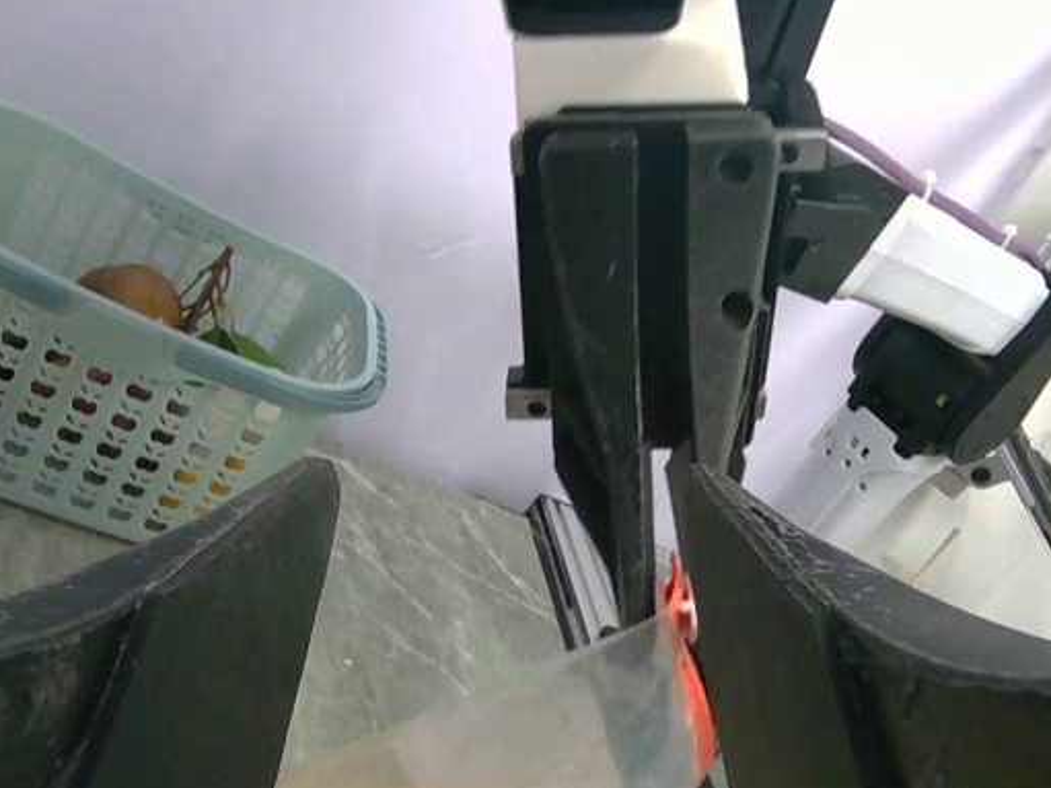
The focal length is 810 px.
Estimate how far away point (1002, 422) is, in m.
0.49
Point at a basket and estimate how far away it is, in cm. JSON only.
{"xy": [31, 394], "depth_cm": 43.7}
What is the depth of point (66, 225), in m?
0.56
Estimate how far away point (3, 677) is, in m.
0.06
